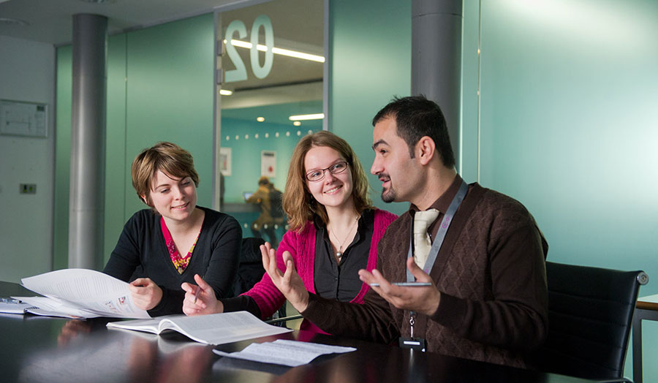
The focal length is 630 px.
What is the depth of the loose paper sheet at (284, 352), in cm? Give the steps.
Endpoints: (213, 351), (356, 349)
Actual span ≈ 32.9 cm
Span in the image = √((356 − 213)² + (351 − 349)²) = 143 px
Depth = focal length × actual span ÷ span in the image = 630 × 32.9 ÷ 143 = 144.9 cm
